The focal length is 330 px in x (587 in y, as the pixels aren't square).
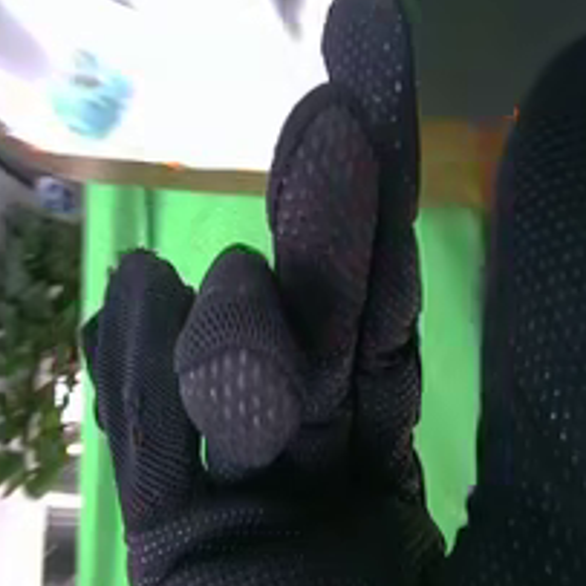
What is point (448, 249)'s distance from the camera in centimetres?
115.9

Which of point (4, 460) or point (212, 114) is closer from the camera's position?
point (212, 114)

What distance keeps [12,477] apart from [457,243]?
3.077 meters

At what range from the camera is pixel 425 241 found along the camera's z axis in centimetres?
115.8

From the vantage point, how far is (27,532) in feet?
9.508

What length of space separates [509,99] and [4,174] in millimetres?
3265

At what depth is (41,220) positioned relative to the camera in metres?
2.498

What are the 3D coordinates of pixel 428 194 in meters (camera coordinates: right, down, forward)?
(0.137, -0.056, 0.332)

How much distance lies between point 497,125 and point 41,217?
3144mm

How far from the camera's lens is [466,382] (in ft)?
3.730

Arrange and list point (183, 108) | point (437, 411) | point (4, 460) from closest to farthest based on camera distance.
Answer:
1. point (183, 108)
2. point (437, 411)
3. point (4, 460)

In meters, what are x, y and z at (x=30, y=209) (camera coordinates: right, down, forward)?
(-2.145, -0.384, 2.593)

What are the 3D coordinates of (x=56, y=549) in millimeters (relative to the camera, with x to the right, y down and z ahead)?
(-2867, 1753, 3832)

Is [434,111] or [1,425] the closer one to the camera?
[434,111]

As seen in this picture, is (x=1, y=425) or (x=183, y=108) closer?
(x=183, y=108)

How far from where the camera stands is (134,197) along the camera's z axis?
1227 millimetres

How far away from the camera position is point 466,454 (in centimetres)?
112.3

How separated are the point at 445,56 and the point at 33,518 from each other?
3.938 metres

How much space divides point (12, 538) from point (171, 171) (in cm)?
356.2

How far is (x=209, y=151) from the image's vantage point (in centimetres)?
29.8

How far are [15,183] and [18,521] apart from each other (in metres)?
1.659

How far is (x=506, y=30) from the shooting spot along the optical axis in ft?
0.576

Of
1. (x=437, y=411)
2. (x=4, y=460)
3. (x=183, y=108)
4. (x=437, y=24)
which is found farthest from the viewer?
(x=4, y=460)
